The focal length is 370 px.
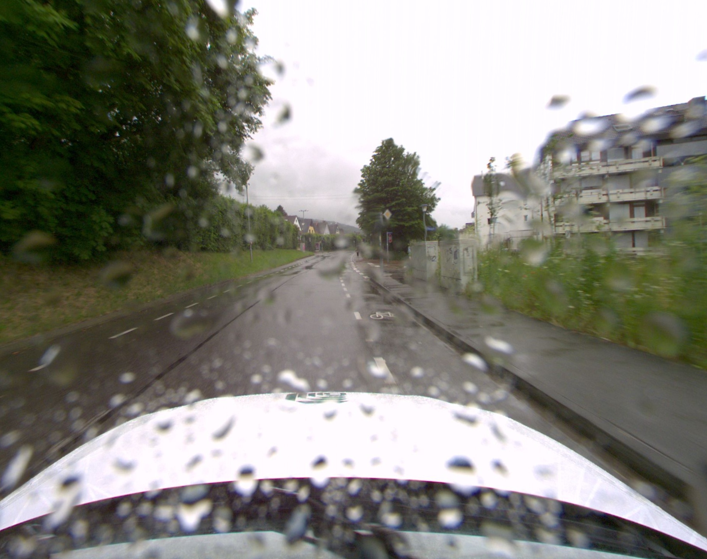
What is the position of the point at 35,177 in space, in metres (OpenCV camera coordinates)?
(-7.22, -2.27, 7.49)

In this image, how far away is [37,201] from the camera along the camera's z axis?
347 inches

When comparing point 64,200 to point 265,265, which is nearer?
point 64,200

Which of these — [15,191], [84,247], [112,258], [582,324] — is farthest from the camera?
[112,258]

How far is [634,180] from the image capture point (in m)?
37.8

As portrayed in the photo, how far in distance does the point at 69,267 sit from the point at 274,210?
3732 cm

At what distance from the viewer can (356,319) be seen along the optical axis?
326 inches

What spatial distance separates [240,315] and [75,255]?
728cm

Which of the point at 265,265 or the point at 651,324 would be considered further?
the point at 265,265

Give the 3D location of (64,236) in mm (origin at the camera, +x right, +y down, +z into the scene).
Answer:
(-9262, -1335, 10800)

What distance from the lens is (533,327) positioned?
6.63m

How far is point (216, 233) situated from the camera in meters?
26.2

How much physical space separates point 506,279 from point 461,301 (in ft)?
3.91

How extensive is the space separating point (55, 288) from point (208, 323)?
197 inches

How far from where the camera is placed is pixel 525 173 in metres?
12.0

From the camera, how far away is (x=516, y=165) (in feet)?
39.8

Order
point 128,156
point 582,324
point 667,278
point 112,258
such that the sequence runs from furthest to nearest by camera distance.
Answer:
1. point 112,258
2. point 128,156
3. point 582,324
4. point 667,278

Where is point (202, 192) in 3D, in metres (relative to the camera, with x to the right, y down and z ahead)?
(-8.39, -4.73, 19.31)

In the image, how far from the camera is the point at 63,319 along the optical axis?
7.63 metres

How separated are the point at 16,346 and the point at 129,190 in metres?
7.75

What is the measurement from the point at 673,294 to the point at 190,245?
21.7 meters

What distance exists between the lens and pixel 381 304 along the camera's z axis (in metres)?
10.4

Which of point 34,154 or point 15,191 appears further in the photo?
point 15,191
